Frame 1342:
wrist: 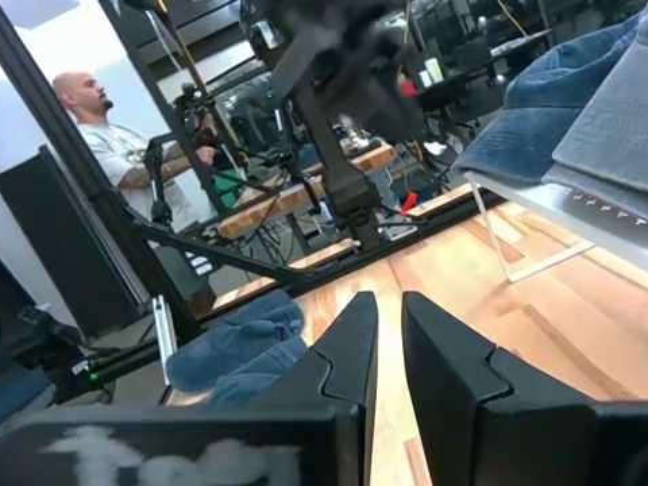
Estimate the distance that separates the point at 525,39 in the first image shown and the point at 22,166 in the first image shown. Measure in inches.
~174.4 inches
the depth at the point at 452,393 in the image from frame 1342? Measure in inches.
~2.8 inches
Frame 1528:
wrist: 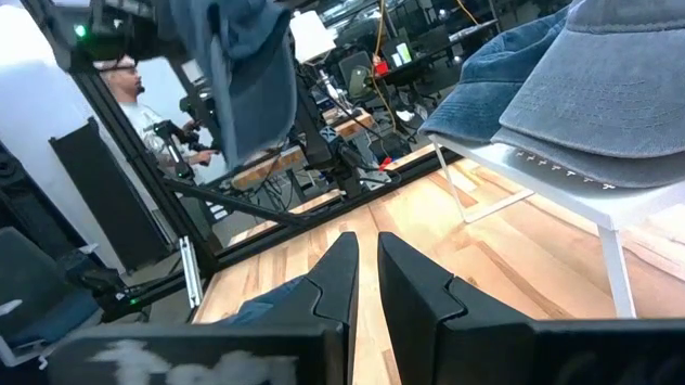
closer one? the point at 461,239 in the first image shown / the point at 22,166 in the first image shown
the point at 461,239 in the first image shown
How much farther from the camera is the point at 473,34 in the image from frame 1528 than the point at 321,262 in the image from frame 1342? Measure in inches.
130.0 inches
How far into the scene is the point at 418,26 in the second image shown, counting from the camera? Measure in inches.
~156.5 inches
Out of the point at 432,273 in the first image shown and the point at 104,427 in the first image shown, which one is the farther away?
the point at 432,273 in the first image shown
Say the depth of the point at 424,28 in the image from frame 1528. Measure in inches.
~157.2 inches
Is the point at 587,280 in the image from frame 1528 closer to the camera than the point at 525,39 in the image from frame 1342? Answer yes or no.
yes
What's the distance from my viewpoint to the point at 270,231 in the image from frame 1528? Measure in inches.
~32.2 inches
